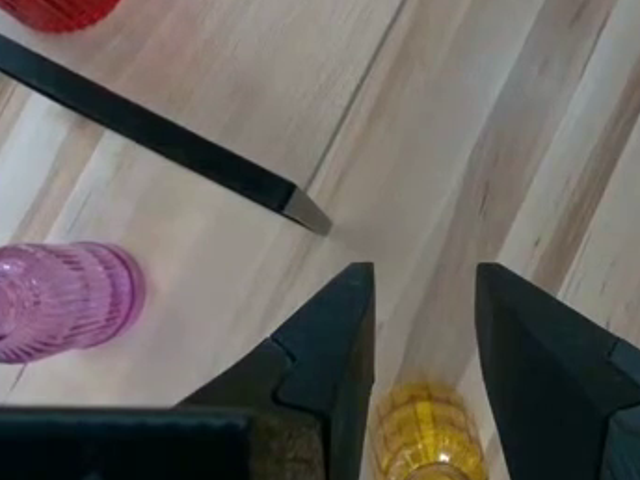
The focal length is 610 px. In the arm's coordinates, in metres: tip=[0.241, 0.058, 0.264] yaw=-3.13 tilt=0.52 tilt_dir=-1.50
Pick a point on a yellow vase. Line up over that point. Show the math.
Yellow vase: at (428, 451)
Where the gripper would land: (411, 289)
Gap right in the picture ≈ 0.006 m
Gap up in the picture ≈ -0.074 m
Picture right, in the arm's axes = (cos(yaw), sin(yaw)) = (cos(-3.13), sin(-3.13)) = (-1.000, -0.012)
Picture up, in the arm's axes = (-sin(yaw), cos(yaw)) = (0.012, -1.000)
Move = gap right × picture right + gap up × picture up = 0.006 × (-1.000, -0.012) + (-0.074) × (0.012, -1.000) = (-0.007, 0.074) m
Goal = tip + move = (0.241, 0.058) + (-0.007, 0.074) = (0.234, 0.132) m
Distance to move = √((-0.007)² + 0.074²) = 0.074 m
Already lined up (within 0.02 m)? 0.074 ≥ 0.02, so no
